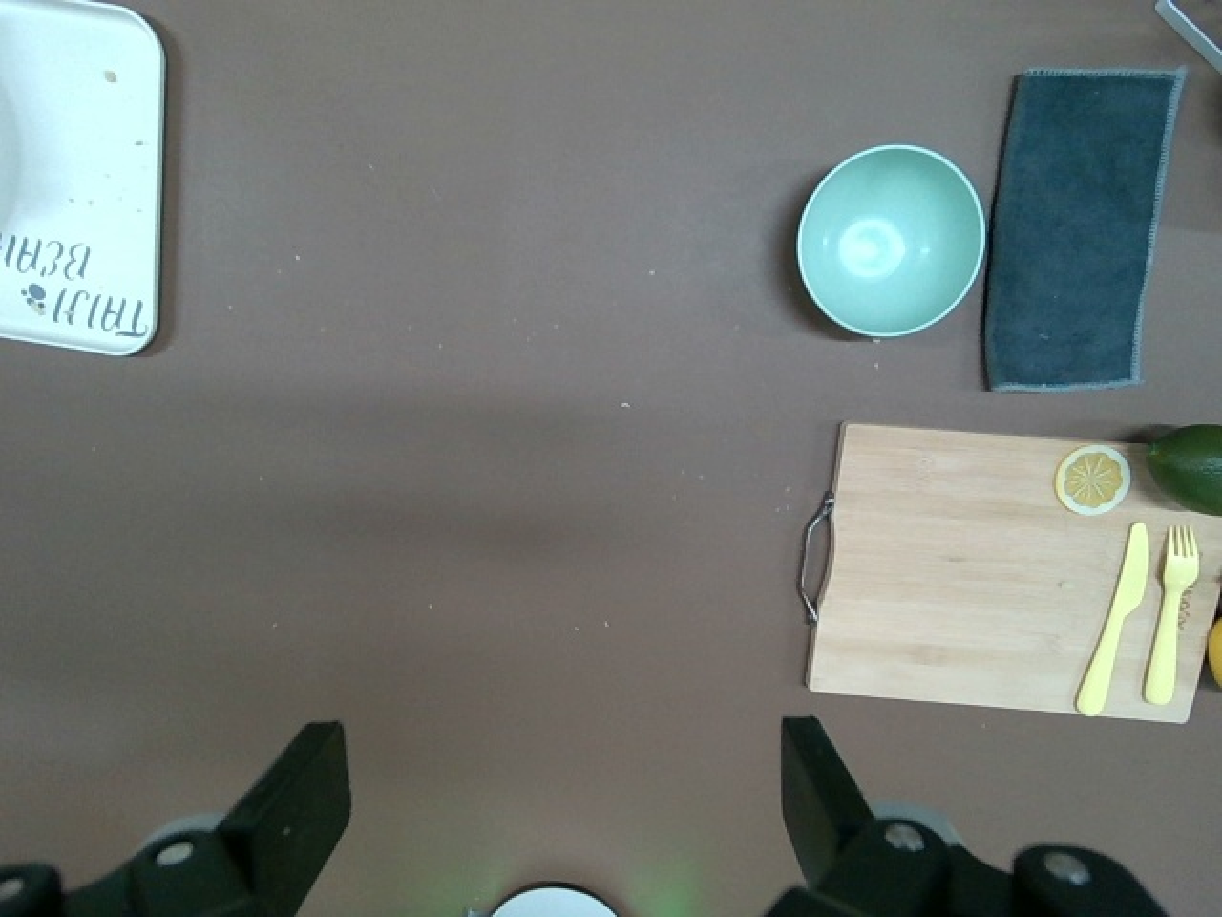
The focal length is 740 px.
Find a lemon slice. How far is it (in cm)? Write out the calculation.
Location: (1093, 476)
Edges: (1054, 480), (1129, 480)
Apparent size = 1129 - 1054 = 75 px
Real size ≈ 5.9 cm
Depth = focal length · real size / apparent size = 740 · 5.9 / 75 = 58.2 cm
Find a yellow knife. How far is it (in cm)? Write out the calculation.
Location: (1135, 572)
Edges: (1087, 715), (1147, 530)
Apparent size = √((1147 - 1087)² + (715 - 530)²) = 194 px
Real size ≈ 16.7 cm
Depth = focal length · real size / apparent size = 740 · 16.7 / 194 = 63.7 cm
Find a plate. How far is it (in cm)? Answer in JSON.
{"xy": [83, 65], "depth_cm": 57.9}
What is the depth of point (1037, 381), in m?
0.585
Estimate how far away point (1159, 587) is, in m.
0.605
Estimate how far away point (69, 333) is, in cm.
61.7
